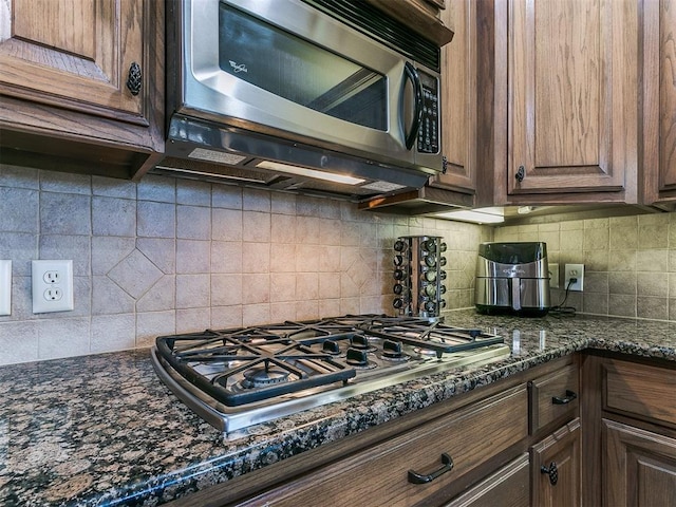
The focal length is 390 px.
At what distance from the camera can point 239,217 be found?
1.13 metres

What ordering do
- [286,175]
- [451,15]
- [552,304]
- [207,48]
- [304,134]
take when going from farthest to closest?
[552,304], [451,15], [286,175], [304,134], [207,48]

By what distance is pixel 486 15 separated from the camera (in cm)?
136

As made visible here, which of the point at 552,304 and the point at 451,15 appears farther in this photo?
the point at 552,304

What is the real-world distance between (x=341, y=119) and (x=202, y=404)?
68 cm

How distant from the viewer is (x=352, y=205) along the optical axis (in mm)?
1410

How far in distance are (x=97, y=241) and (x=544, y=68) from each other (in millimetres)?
1497

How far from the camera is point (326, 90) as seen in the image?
0.90 metres

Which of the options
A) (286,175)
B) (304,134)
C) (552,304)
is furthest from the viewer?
(552,304)

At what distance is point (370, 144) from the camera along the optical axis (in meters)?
0.97

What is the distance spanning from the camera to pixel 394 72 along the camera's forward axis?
101 cm

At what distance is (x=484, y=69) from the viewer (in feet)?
4.48

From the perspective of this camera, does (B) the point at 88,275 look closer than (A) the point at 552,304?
Yes

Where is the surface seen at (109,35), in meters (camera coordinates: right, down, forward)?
(-0.39, -0.37, 0.66)

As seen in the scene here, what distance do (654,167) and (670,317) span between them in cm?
60

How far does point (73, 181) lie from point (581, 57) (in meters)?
1.59

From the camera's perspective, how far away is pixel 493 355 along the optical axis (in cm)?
88

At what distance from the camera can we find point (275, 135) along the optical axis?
82cm

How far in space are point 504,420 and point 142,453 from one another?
76 centimetres

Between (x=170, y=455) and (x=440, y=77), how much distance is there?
47.3 inches

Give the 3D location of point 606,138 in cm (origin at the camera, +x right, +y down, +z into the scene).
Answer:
(90, -38, 130)

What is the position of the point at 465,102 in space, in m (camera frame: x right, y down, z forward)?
(0.44, -0.52, 1.33)

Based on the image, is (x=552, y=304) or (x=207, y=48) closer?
(x=207, y=48)
